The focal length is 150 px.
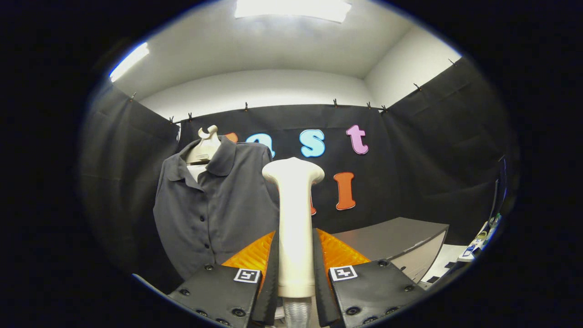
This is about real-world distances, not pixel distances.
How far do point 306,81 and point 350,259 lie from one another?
7.910 ft

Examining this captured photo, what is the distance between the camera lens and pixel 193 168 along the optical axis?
15.28 inches

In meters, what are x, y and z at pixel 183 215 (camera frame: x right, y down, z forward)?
(-0.342, 0.158, 0.341)

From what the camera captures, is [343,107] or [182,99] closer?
[343,107]

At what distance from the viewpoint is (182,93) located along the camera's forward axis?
61.58 inches

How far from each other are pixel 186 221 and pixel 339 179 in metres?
1.005

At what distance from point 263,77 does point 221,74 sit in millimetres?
768

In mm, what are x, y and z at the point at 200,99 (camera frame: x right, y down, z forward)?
(-1365, -1151, 1589)

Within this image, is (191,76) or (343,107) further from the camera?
(191,76)

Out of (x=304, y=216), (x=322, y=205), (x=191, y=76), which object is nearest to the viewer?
(x=304, y=216)

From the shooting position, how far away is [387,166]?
114.8 centimetres

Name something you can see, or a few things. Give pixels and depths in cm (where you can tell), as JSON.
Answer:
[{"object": "garment steamer", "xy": [294, 214], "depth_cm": 13.9}, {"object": "pale hanger", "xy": [206, 145]}, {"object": "dark grey short-sleeved shirt", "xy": [216, 207], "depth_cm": 35.9}, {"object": "grey table", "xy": [396, 239], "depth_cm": 38.8}]

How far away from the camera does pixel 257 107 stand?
3.954 feet

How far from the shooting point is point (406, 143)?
1.046 metres

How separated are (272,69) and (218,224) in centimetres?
256.7

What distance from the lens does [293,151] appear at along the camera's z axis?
43.12 inches

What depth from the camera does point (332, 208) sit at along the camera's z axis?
105.2 centimetres

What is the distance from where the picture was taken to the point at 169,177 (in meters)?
0.365
